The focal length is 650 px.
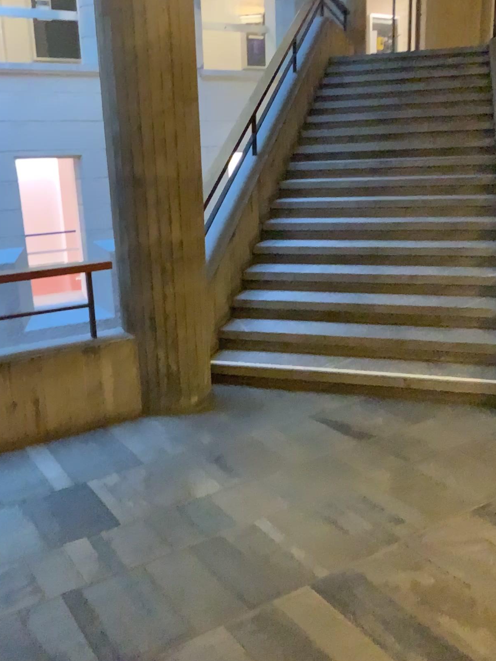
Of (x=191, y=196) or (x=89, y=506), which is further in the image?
(x=191, y=196)

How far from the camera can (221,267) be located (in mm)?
4759

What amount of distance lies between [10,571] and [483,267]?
3.71 meters

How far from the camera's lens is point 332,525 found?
2745mm

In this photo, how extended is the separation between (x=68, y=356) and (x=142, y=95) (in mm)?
1479

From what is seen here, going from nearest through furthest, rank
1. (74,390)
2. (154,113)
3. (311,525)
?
(311,525) → (154,113) → (74,390)

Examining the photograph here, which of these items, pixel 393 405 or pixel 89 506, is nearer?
pixel 89 506

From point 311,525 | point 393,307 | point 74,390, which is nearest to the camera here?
point 311,525

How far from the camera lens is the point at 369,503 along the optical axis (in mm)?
2904

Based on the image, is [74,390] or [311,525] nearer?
[311,525]

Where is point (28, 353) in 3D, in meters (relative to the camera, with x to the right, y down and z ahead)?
(-1.19, 0.12, 3.53)

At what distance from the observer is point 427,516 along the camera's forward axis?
2.79m

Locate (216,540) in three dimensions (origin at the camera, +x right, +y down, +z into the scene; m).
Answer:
(-0.13, 0.85, 2.65)

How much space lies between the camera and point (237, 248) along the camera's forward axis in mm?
4953

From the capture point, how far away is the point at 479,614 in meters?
2.20

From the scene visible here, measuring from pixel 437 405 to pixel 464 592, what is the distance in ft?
5.81

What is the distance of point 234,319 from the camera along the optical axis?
16.0 feet

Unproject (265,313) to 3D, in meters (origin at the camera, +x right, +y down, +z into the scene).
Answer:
(0.13, -0.13, 4.85)

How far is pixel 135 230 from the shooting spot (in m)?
3.65

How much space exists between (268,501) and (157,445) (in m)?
0.85

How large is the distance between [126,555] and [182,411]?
4.81 ft

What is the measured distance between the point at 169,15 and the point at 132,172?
0.83 m

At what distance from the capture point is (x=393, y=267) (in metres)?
5.00
